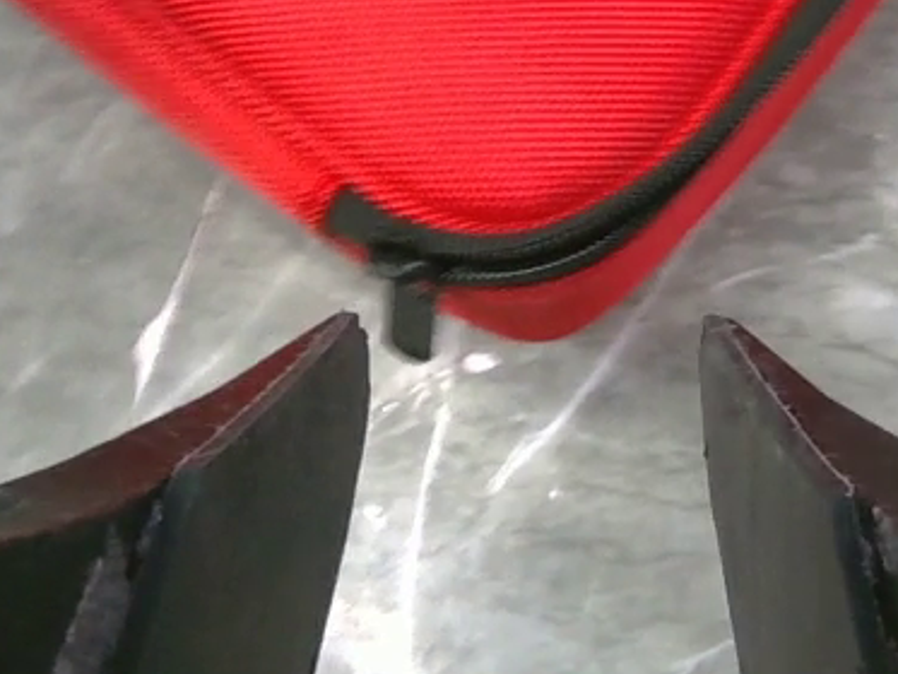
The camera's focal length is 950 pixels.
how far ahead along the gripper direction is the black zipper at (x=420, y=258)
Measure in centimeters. Roughly 1.7 centimetres.
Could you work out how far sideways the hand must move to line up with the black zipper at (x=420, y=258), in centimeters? My estimate is 2.0 centimetres to the left.
